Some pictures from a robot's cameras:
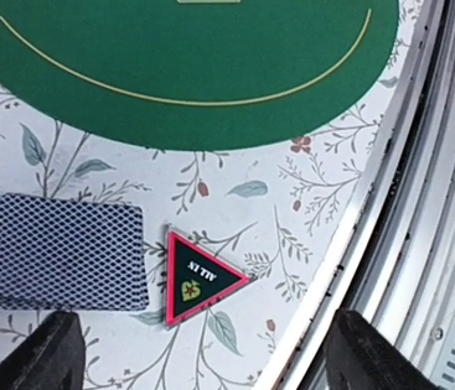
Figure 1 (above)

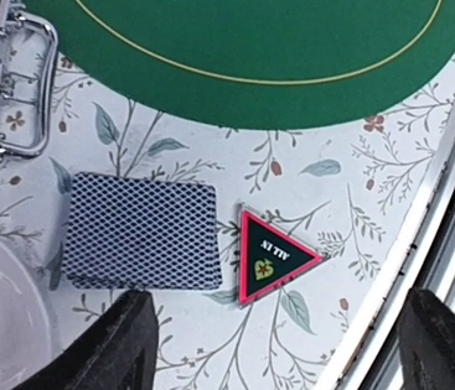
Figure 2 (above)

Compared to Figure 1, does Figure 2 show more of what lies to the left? yes
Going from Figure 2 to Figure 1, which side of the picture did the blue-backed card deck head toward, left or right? left
